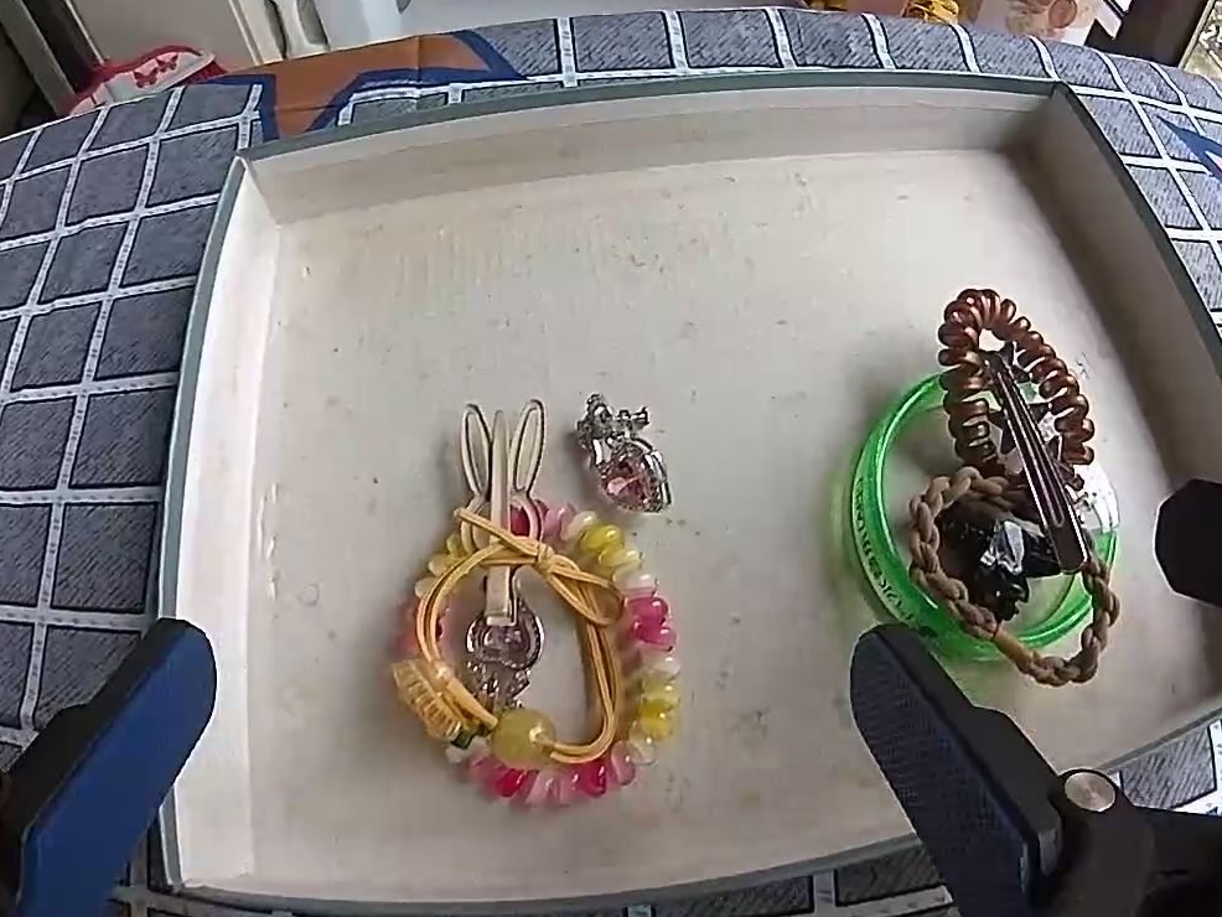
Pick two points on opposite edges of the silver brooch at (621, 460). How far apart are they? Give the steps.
Actual span ≈ 3.1 cm
Opposite edges: (601, 397), (639, 514)
Span in pixels = √((639 - 601)² + (514 - 397)²) = 123 px
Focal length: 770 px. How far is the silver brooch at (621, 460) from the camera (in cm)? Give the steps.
Depth = focal length × actual span / span in pixels = 770 × 3.1 / 123 = 19.4 cm
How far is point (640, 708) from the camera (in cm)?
16.2
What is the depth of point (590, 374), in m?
0.21
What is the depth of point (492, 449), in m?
0.19
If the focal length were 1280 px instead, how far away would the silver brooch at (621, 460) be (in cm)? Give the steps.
Depth = focal length × actual span / span in pixels = 1280 × 3.1 / 123 = 32.3 cm
